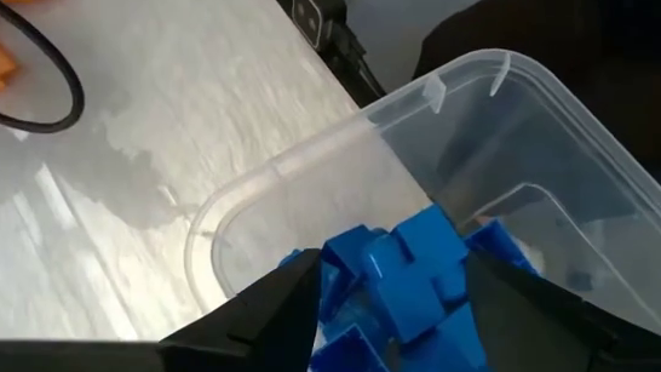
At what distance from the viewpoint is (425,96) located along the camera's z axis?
0.599 ft

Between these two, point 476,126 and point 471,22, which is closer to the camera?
point 476,126

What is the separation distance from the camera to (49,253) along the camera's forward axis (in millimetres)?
299

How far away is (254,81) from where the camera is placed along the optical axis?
0.358m

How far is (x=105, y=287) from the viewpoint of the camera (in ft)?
0.954

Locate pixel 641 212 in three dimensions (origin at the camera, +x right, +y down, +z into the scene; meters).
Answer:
(0.139, 0.012, 0.168)

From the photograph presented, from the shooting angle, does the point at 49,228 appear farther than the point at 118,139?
No

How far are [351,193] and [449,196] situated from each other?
78mm

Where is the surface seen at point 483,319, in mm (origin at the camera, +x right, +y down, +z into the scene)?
(36, 31, 89)

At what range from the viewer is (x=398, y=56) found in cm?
135.1

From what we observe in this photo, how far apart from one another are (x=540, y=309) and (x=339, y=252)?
183 millimetres

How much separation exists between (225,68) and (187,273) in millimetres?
185

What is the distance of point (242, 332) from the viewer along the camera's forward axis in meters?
0.061

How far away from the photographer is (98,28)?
376 mm

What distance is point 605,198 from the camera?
17.9 cm

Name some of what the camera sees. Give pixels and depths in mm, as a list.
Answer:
- blue block [409, 275]: 226 mm
- blue bin [536, 124]: 190 mm

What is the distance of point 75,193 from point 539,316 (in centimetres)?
34.6

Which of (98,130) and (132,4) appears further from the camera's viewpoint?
(132,4)
